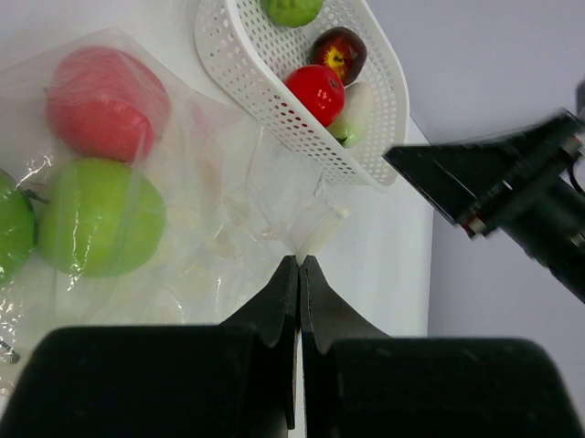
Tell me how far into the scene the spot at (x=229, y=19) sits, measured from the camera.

29.2 cm

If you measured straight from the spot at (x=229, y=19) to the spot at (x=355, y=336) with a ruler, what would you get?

29.6 cm

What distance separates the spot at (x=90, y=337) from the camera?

3.4 cm

